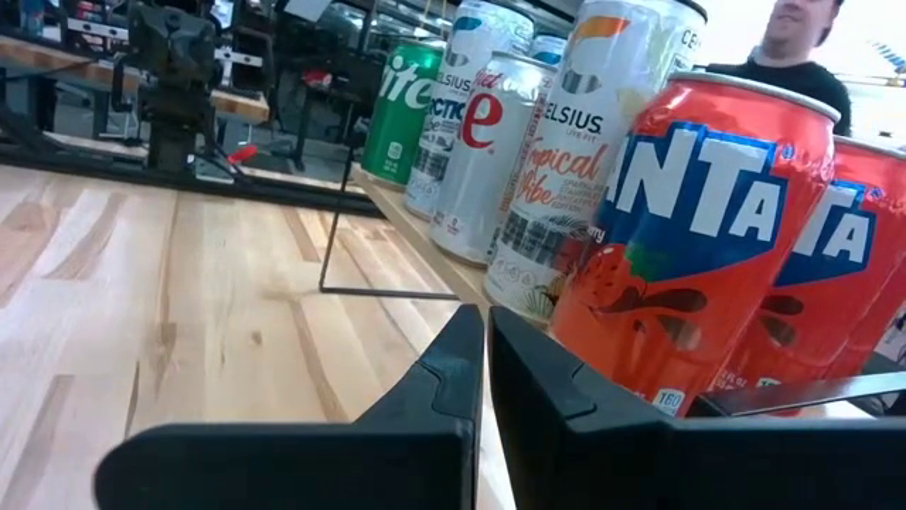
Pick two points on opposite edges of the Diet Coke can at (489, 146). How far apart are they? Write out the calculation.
Actual size ≈ 11.5 cm
Edge pixels: (452, 252), (521, 56)
Size in the image = sqrt((521 - 452)^2 + (252 - 56)^2) = 208 px
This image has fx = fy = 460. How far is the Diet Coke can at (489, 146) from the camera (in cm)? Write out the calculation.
Depth = focal length * actual size / size in the image = 460 * 11.5 / 208 = 25.4 cm
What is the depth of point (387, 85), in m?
0.39
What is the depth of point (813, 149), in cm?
13.5
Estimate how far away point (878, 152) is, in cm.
16.8
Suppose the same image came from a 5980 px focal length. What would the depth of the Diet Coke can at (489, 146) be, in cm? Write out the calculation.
Depth = focal length * actual size / size in the image = 5980 * 11.5 / 208 = 330.6 cm
